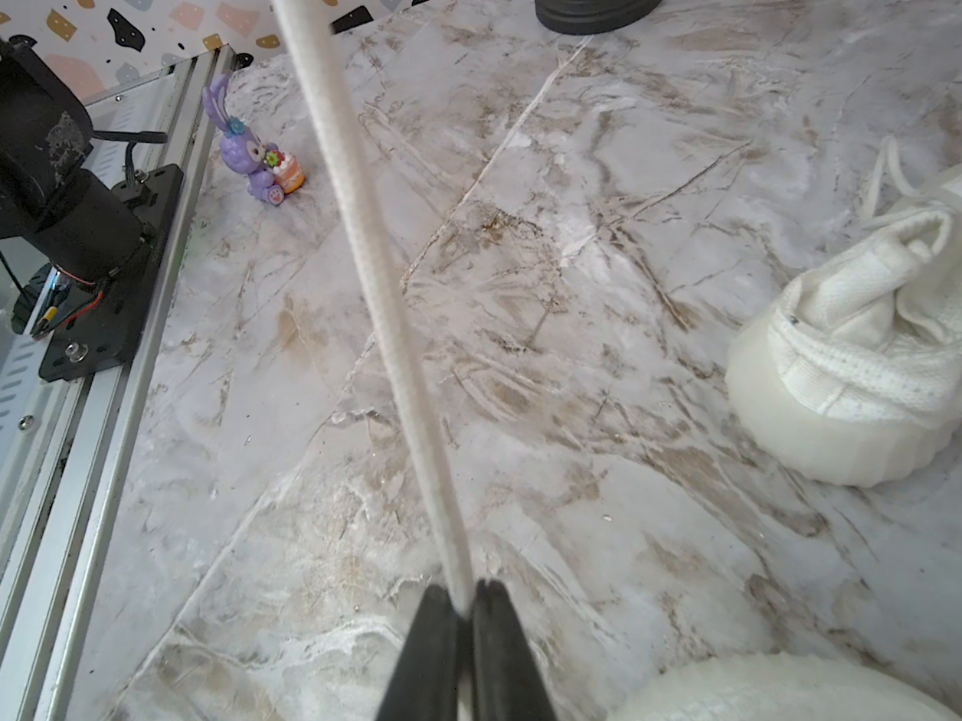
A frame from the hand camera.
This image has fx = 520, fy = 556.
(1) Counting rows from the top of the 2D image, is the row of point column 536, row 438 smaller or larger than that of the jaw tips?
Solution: The row number is smaller for point column 536, row 438.
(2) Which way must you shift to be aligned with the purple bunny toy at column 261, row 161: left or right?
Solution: Pretty sure it's left.
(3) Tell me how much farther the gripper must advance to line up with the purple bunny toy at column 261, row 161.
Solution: I'd say 13.4 inches.
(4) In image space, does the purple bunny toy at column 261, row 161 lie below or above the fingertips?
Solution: In the picture, the purple bunny toy at column 261, row 161 is above the fingertips.
